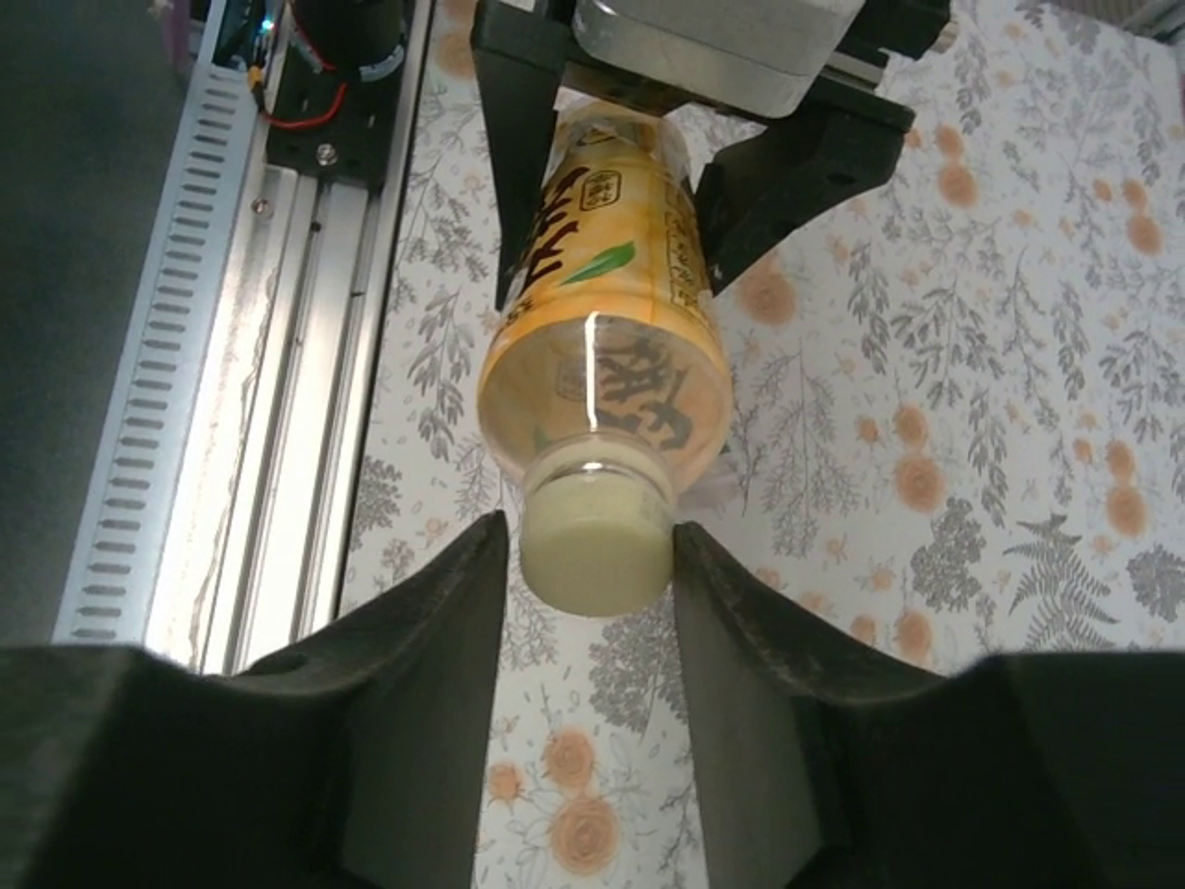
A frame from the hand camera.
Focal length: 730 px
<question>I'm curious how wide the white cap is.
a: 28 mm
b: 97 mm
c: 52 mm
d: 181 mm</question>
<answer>a</answer>
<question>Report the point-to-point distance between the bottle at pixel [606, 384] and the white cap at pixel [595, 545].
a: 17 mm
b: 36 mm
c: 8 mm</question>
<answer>b</answer>
